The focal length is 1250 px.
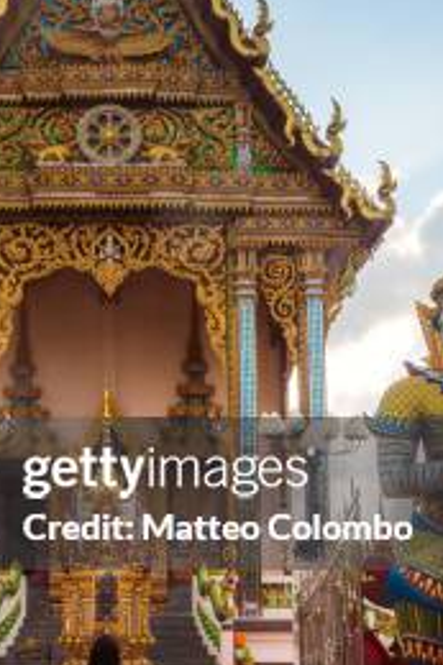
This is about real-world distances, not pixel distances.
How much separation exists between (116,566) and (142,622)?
1.85ft

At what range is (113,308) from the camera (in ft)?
59.3

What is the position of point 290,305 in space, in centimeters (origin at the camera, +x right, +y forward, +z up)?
(83, 1522, 33)

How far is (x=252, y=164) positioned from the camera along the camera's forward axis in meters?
15.4

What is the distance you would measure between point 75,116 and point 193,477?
17.3 feet

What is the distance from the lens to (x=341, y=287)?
641 inches

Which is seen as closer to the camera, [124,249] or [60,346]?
[124,249]

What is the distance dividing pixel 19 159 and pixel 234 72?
2.93m

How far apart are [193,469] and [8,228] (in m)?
4.45

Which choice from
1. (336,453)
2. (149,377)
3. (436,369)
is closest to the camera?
(436,369)

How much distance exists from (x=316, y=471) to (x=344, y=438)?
107cm

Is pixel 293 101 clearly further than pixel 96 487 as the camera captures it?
Yes

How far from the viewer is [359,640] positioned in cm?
642

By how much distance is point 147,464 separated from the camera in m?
17.0

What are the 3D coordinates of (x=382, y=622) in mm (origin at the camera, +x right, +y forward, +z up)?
(1502, 12185, -2722)

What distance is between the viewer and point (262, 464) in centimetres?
1522

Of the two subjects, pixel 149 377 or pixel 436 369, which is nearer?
pixel 436 369

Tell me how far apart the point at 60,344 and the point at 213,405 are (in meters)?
2.42

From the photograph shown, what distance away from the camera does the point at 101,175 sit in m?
14.8

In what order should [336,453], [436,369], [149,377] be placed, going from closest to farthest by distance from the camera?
[436,369], [336,453], [149,377]

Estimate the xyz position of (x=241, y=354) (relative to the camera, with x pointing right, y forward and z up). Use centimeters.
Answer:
(24, 1500, -25)

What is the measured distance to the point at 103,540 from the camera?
11751 mm

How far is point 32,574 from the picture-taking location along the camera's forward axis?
1645 cm
